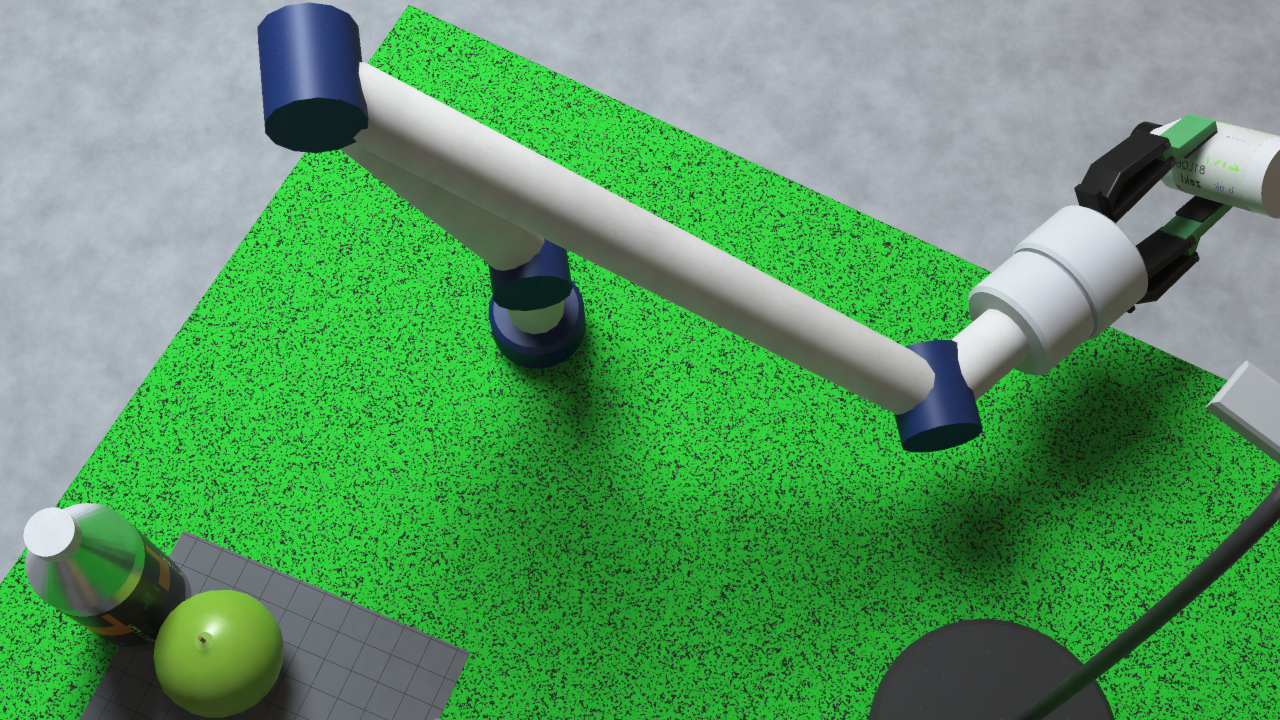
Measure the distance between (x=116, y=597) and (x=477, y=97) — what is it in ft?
1.62

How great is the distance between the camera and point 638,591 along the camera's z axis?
1.07 metres

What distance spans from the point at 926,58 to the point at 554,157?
45.54 inches

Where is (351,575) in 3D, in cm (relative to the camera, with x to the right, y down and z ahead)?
(-20.4, 15.2, 108.0)

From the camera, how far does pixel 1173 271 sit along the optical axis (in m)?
1.07

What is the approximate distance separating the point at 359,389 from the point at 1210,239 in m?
1.41

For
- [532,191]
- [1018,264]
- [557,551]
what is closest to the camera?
[532,191]

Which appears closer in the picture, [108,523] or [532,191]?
[532,191]

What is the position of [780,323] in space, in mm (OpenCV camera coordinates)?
(85, -22, 924)

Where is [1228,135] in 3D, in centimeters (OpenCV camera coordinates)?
(40.1, -15.3, 104.1)

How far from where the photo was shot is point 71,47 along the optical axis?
2.23 m

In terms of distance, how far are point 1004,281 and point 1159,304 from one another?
1.17 m

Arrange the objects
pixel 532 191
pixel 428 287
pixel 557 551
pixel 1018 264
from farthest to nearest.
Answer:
pixel 428 287 > pixel 557 551 > pixel 1018 264 > pixel 532 191

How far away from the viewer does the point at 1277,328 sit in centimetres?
205.6

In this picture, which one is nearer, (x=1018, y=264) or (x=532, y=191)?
(x=532, y=191)

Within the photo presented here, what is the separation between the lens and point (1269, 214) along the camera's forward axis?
1024 mm

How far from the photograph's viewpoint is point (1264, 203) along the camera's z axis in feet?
3.34

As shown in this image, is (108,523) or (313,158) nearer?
(108,523)

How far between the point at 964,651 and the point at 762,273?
0.31 m

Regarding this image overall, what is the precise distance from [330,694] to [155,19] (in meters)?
1.50

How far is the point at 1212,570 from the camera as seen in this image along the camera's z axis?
0.67 m

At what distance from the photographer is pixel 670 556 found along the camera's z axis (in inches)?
42.67

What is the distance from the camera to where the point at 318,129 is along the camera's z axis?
2.625ft
